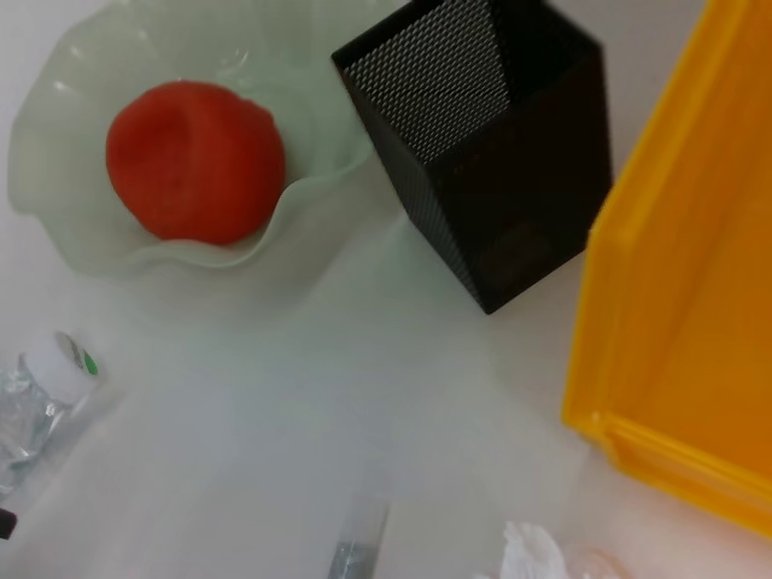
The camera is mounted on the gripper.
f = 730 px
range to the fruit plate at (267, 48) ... 43.1 centimetres
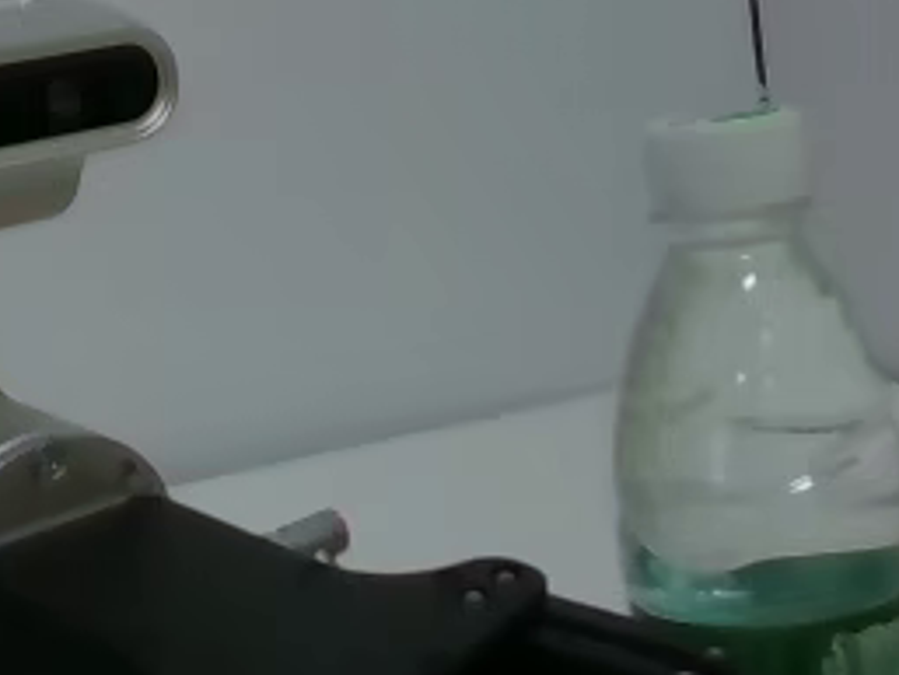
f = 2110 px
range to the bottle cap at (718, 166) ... 40.0 centimetres
